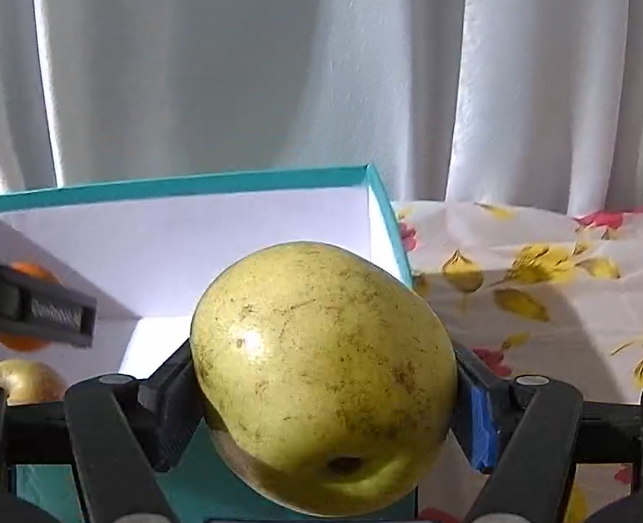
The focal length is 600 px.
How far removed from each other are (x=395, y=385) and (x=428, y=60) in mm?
413

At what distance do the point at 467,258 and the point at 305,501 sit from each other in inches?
14.86

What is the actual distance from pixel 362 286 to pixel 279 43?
15.37 inches

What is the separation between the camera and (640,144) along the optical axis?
495 millimetres

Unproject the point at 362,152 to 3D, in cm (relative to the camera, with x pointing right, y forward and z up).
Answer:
(3.5, 51.3, 9.2)

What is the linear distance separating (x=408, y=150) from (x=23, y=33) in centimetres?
33.9

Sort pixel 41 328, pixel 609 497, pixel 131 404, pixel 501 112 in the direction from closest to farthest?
pixel 131 404
pixel 41 328
pixel 609 497
pixel 501 112

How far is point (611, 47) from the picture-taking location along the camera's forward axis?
17.19 inches

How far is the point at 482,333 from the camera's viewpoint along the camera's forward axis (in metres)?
0.393

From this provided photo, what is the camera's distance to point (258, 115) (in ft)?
1.618

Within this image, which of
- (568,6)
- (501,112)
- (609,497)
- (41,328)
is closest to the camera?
(41,328)

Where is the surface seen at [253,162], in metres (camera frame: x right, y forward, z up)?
(-0.058, 0.516, 0.084)

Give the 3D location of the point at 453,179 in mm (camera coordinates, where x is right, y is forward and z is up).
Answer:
(115, 523, 70)

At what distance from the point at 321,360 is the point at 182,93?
16.26 inches

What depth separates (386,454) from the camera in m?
0.107

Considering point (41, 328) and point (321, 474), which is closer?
point (321, 474)

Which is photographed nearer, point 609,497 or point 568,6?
point 609,497

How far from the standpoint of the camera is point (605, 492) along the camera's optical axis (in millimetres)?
272

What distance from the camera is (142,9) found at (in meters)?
0.425

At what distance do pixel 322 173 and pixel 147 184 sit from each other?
0.370 feet

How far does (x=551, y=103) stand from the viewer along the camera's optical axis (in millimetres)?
471

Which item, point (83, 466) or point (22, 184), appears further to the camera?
point (22, 184)

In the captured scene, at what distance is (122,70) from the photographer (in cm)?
44.8
